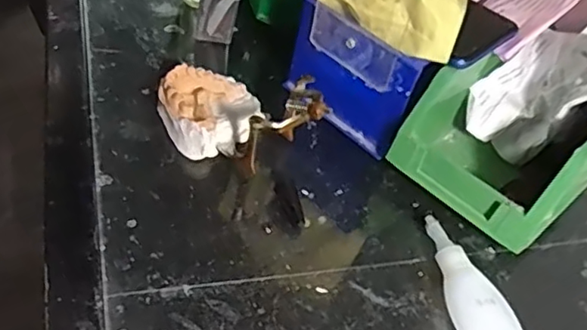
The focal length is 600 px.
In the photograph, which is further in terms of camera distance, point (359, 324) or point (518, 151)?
point (518, 151)

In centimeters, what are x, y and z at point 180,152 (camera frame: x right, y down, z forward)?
(-8.0, -0.9, 41.9)

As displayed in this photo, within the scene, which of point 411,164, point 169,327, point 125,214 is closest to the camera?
point 169,327

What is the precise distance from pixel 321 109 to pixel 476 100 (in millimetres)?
130

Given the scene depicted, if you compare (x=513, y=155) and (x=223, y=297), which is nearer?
(x=223, y=297)

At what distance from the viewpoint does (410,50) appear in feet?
1.297

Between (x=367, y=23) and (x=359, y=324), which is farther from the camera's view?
(x=367, y=23)

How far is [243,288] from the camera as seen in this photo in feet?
1.183

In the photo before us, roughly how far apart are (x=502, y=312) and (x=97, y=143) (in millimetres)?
276

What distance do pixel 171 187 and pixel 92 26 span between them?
19.6cm

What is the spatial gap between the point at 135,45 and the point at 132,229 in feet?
0.642

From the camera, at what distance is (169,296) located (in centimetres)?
34.7

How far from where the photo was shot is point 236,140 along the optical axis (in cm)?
43.2

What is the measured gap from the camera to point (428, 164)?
1.363 feet

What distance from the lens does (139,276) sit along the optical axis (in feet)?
1.153

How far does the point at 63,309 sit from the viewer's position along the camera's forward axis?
32.7 centimetres

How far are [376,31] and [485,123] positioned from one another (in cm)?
10.8

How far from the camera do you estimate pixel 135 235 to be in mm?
371

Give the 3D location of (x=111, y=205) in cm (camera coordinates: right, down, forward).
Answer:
(-11.9, 2.7, 38.1)

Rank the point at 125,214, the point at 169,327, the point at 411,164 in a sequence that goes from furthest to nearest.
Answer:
the point at 411,164 > the point at 125,214 > the point at 169,327

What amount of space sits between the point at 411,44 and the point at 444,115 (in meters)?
0.085

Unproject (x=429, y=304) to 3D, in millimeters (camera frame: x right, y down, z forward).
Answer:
(79, 83, 379)

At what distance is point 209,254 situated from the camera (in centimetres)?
37.1
